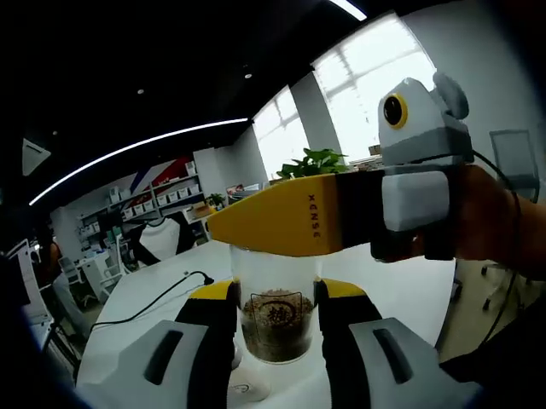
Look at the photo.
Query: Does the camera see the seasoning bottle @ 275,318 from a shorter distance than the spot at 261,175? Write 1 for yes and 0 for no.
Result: 1
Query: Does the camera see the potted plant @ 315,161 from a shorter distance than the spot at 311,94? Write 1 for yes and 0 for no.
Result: 1
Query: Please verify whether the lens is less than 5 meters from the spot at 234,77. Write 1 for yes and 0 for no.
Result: 1
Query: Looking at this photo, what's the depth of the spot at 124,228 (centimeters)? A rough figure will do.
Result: approx. 361 centimeters
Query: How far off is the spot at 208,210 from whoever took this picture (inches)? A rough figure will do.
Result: approx. 115 inches
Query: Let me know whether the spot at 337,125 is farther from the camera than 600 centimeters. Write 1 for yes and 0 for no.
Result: 0
